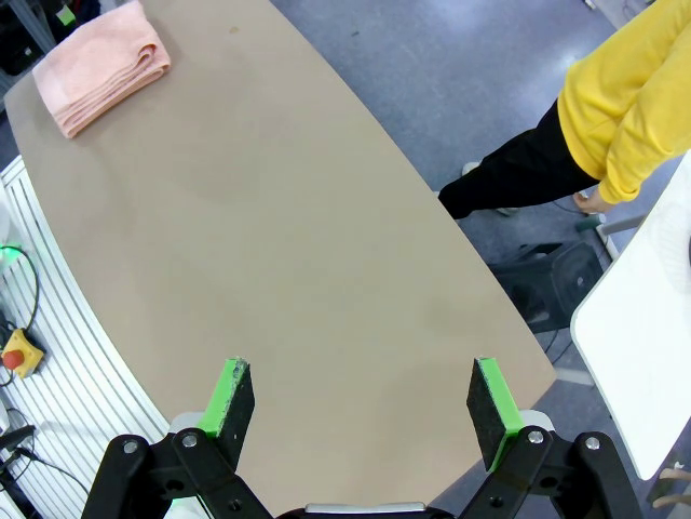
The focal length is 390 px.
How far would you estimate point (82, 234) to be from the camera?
0.571 meters

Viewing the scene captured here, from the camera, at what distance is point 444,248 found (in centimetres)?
66.8

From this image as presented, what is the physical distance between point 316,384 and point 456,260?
0.318 meters

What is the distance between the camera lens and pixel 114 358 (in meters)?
0.683

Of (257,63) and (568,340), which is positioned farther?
(568,340)

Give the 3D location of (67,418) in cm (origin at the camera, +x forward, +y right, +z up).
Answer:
(64.6, -60.3, -32.8)

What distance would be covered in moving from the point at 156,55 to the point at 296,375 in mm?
626

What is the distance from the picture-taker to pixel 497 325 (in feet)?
2.191

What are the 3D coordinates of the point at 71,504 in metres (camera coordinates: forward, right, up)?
(0.611, -0.629, -0.544)

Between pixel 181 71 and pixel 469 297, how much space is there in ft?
2.217

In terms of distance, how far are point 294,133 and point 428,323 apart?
0.399 meters

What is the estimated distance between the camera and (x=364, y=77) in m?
1.637

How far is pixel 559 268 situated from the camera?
4.062 feet

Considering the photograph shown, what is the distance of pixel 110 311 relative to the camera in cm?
56.6

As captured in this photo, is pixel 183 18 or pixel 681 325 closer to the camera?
pixel 183 18

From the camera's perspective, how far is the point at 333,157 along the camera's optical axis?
65.6 cm

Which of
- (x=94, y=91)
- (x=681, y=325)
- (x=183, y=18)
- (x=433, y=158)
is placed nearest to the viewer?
(x=94, y=91)

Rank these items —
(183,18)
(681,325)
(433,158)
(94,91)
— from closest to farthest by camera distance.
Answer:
1. (94,91)
2. (183,18)
3. (681,325)
4. (433,158)

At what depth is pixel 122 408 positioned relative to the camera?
67.3cm

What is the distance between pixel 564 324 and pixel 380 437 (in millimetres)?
981

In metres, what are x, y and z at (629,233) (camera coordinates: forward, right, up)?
(1.788, 1.591, 0.189)

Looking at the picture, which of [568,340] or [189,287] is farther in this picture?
[568,340]

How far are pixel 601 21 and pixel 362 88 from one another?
220.7cm
